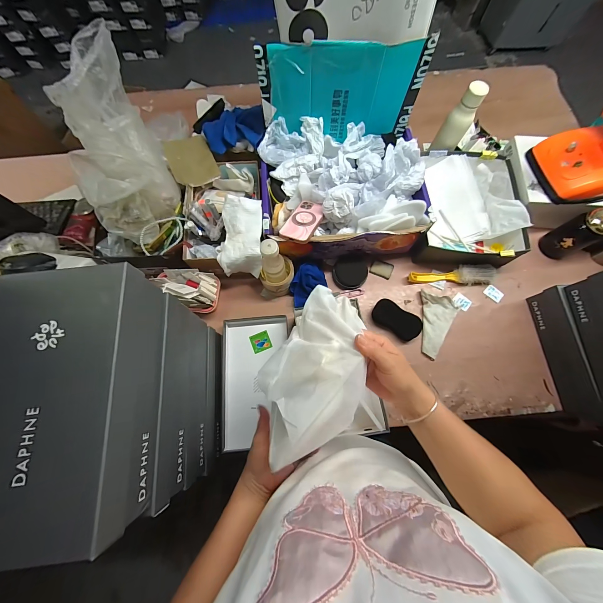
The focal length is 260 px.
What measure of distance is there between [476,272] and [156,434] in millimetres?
776

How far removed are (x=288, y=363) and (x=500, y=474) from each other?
291 mm

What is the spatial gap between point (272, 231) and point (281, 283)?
0.14m

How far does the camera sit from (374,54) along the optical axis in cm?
50.5

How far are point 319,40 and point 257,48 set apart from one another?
4.85 inches

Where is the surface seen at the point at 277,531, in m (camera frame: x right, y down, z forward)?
(-0.024, 0.228, 0.254)

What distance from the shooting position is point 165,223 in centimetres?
66.5

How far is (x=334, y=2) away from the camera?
44.4cm

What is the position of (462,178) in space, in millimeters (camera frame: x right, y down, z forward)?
(451, -343, 716)

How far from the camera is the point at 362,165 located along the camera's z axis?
0.60 meters

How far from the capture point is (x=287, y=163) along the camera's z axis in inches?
24.72

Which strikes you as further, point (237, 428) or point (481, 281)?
point (481, 281)

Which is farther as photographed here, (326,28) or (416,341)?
(416,341)

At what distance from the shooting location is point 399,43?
1.608 ft

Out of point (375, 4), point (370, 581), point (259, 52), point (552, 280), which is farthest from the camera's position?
point (552, 280)

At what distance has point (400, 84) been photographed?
56.2 centimetres

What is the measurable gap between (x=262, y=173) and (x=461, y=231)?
572mm

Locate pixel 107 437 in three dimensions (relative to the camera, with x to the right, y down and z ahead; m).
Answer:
(-0.199, 0.140, 0.263)

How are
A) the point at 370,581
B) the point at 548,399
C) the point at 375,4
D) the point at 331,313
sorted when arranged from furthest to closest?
the point at 548,399, the point at 375,4, the point at 331,313, the point at 370,581

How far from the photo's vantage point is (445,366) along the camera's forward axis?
0.64 metres

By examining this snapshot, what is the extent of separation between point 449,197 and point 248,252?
0.59 meters

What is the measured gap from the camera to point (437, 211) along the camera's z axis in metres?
0.74

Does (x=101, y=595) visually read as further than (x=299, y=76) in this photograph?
Yes
